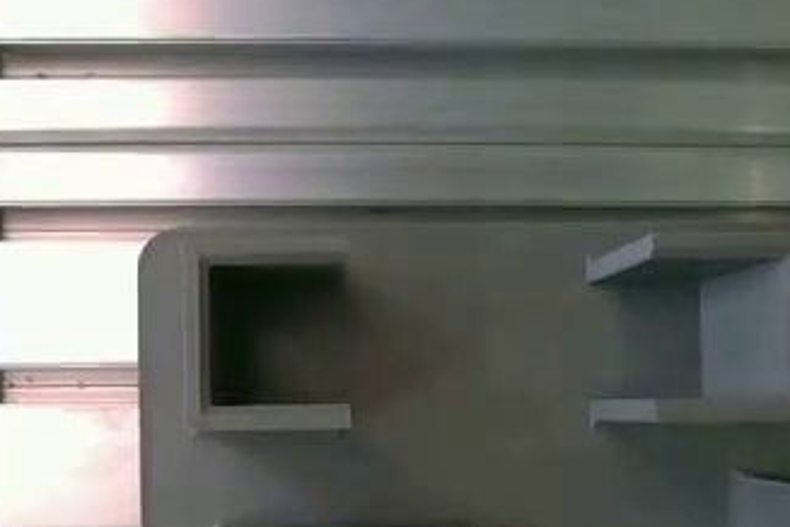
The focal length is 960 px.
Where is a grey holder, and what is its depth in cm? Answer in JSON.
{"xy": [713, 303], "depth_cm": 22.3}
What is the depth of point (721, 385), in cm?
22.2
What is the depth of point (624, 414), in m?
0.21
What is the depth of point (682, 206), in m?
0.24
